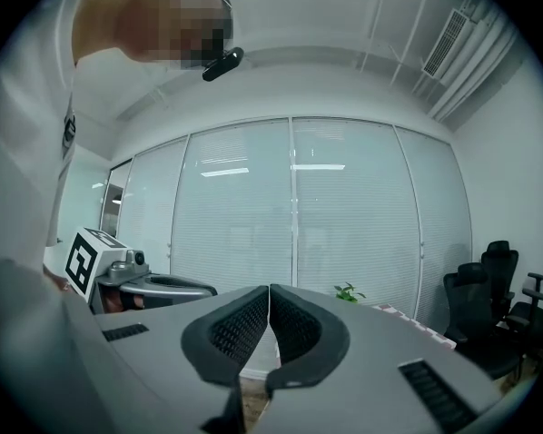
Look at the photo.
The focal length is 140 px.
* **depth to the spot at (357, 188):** 95.0 centimetres
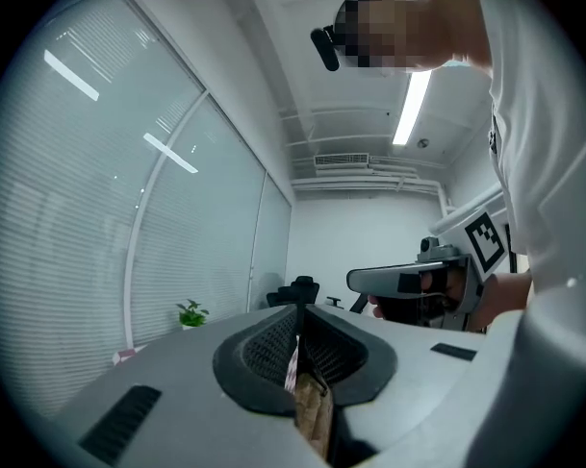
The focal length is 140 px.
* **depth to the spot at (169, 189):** 65.6 centimetres
